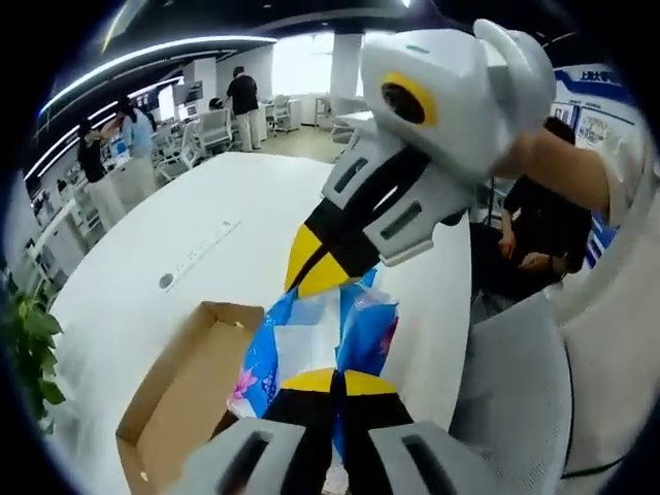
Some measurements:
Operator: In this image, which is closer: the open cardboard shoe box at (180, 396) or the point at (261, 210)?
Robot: open cardboard shoe box at (180, 396)
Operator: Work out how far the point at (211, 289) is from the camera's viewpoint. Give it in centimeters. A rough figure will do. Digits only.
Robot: 37
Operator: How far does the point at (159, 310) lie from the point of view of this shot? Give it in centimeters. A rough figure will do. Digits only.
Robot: 32
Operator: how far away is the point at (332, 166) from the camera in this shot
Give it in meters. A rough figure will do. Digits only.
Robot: 0.77
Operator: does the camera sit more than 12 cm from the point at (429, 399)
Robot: Yes
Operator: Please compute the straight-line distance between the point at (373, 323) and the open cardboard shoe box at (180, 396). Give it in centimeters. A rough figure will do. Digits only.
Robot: 29
